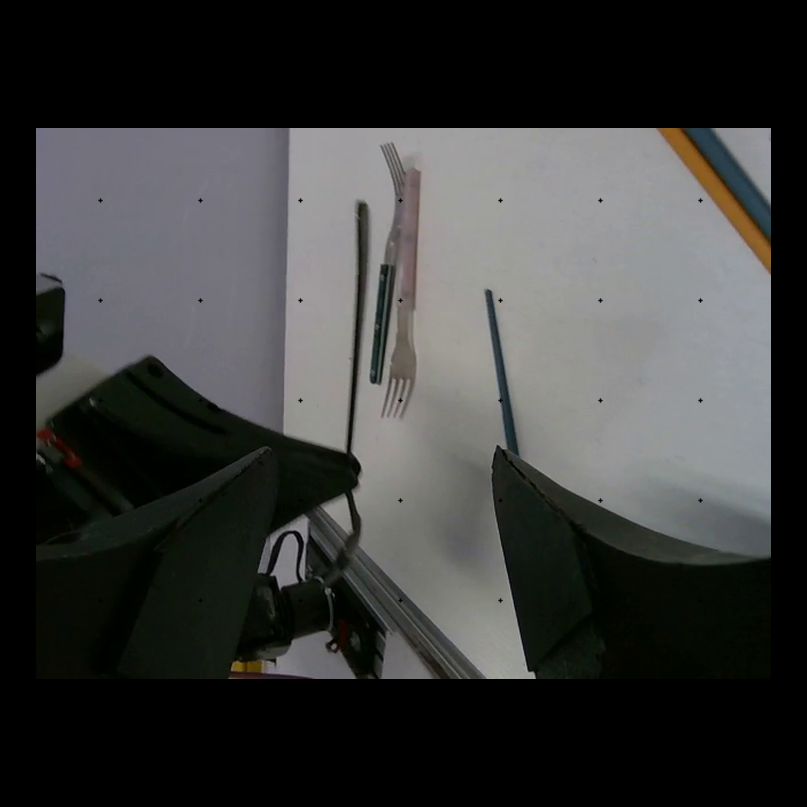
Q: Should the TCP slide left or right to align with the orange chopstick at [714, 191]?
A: right
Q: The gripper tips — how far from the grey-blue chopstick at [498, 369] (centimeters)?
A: ~17.5 cm
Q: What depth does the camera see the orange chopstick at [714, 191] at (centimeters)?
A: ~18.8 cm
